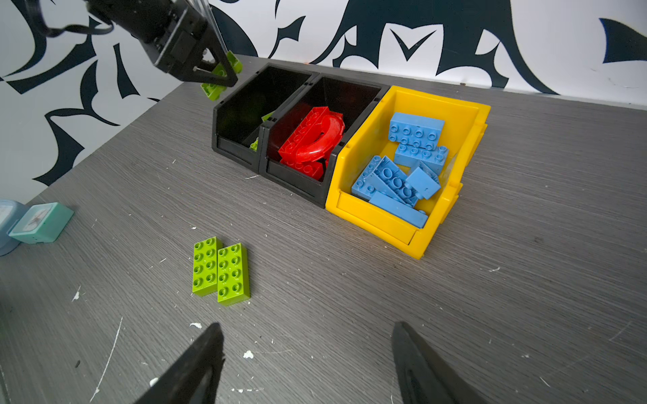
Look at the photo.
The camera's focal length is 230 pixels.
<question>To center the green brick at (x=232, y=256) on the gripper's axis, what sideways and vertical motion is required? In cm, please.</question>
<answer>left: 9.4 / down: 9.7</answer>
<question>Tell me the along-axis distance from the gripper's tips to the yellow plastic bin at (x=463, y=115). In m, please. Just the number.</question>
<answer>0.225</answer>
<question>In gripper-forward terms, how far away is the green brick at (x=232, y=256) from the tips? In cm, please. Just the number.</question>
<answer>16.8</answer>
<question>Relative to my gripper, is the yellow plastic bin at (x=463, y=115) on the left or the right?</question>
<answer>right</answer>
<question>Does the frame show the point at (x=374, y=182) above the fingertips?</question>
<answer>yes</answer>
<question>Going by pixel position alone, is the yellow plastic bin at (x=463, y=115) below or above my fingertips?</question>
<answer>above</answer>
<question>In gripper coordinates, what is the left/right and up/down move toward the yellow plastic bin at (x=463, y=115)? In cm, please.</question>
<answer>right: 19.0 / up: 5.4</answer>
